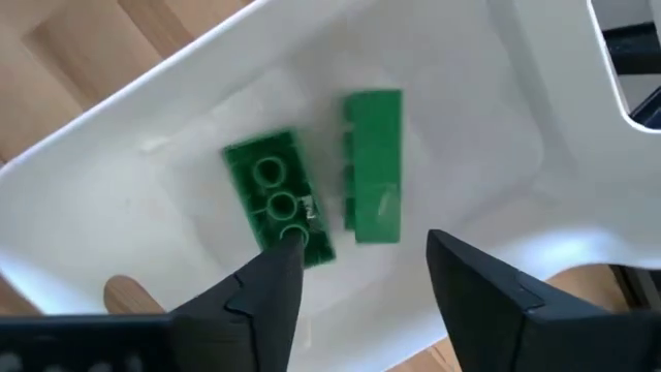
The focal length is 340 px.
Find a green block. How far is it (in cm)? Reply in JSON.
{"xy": [262, 159], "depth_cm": 14.8}
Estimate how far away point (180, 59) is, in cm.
7.8
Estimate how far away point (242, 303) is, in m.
0.06
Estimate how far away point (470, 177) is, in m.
0.18
